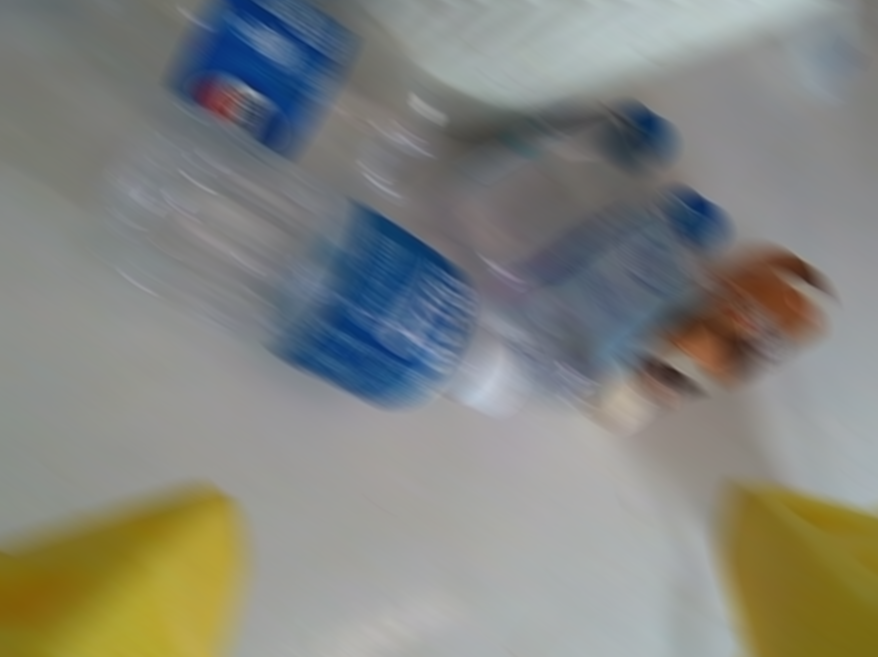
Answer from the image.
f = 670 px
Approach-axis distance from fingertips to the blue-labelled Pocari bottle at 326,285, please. about 12.3 cm
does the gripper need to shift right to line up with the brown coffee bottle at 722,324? yes
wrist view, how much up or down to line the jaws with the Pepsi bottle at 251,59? up 4.2 cm
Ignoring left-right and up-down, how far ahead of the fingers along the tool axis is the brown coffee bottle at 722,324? about 23.3 cm
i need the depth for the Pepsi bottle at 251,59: about 21.8 cm
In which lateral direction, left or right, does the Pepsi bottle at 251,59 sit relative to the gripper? left
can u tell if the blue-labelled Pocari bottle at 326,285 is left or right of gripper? left
